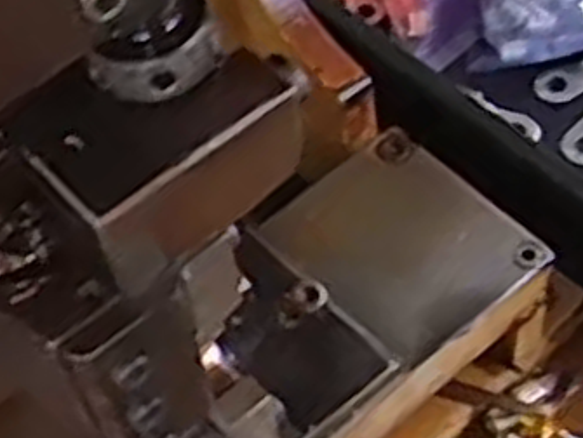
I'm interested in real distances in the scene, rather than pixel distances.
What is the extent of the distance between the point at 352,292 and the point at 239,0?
0.431ft

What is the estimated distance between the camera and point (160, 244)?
0.27 m

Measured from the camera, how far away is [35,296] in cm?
27.5

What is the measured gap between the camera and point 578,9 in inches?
22.33

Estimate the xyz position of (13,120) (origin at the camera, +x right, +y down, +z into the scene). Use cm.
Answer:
(-6.1, -2.1, 26.7)

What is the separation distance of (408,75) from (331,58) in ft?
0.18

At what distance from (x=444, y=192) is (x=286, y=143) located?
0.18 m

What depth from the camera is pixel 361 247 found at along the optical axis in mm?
439

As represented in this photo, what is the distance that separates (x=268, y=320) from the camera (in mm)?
417

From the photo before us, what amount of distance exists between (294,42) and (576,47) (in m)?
0.17

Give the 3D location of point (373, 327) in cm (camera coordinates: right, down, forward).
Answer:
(2.8, 3.8, 41.8)

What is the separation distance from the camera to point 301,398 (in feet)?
1.28

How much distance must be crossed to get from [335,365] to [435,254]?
6.3 cm

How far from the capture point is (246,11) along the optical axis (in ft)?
1.58

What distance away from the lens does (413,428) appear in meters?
0.47

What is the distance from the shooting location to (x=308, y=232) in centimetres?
44.3

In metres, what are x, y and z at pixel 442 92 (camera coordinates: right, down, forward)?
(0.063, -0.053, 0.507)

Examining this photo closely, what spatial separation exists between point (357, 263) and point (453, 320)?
40mm
